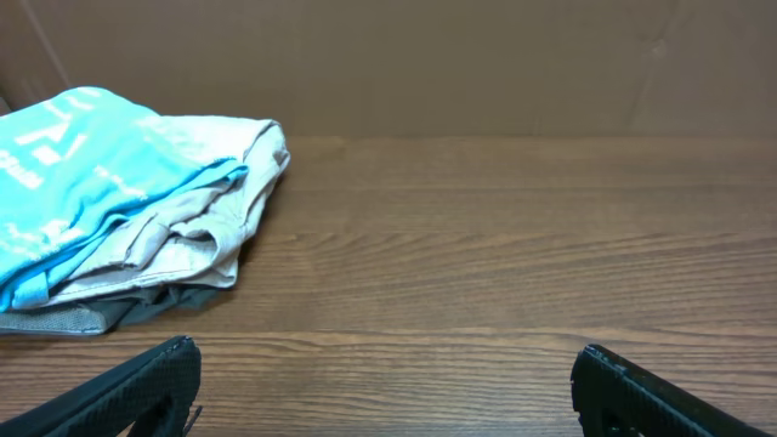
Prompt: How far is the garment at x=88, y=141 beyond where the jaws currently end, along the gripper axis in centimetres? Roughly is fine. Tell me briefly.
Response: The garment at x=88, y=141: 26 centimetres.

Prompt: How far does the garment at x=88, y=141 sit to either side of the jaws in centimetres? Roughly is fine. Tell me briefly.
Response: 26 centimetres to the left, more or less.

